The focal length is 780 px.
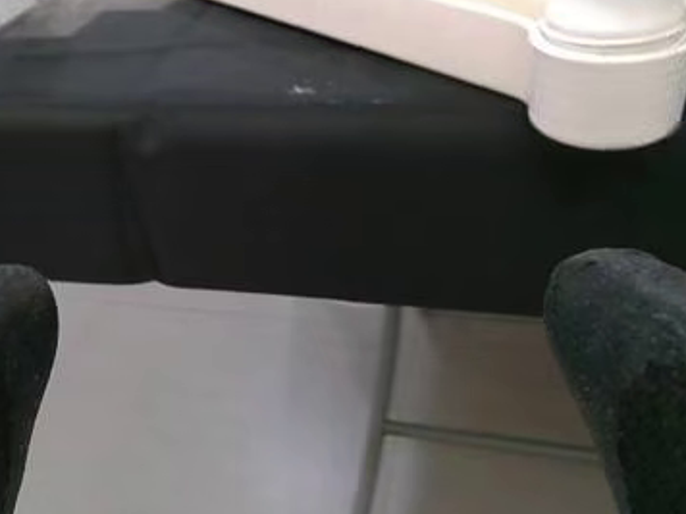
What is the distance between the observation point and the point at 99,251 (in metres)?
0.39

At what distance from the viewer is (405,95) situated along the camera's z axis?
0.34 m

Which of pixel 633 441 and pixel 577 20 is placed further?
pixel 577 20

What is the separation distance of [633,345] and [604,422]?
0.035 ft

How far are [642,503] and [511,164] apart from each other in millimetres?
239

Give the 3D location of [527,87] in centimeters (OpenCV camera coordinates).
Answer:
(6.9, -6.5, 30.5)

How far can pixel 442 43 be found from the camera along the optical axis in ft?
1.10

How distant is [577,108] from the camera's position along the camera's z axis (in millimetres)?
273

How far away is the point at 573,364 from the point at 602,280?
1.1cm

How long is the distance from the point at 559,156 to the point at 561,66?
1.83 inches

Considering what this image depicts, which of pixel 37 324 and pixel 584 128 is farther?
pixel 584 128

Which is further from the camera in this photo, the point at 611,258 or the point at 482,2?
the point at 482,2

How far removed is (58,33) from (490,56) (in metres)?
0.28

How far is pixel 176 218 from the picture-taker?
37.3 cm

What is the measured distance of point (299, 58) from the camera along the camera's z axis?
381 millimetres

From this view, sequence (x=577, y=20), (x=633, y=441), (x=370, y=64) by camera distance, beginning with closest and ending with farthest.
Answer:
(x=633, y=441) < (x=577, y=20) < (x=370, y=64)

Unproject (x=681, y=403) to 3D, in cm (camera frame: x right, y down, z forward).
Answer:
(3.1, 1.3, 7.7)

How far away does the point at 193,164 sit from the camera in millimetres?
355

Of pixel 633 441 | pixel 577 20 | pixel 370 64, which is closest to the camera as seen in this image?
pixel 633 441

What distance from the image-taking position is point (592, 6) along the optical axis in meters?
0.26

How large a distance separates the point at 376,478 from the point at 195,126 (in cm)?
71.5

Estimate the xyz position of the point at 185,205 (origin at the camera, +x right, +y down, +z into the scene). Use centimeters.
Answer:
(-7.5, -2.5, 36.7)

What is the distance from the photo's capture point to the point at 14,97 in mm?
379
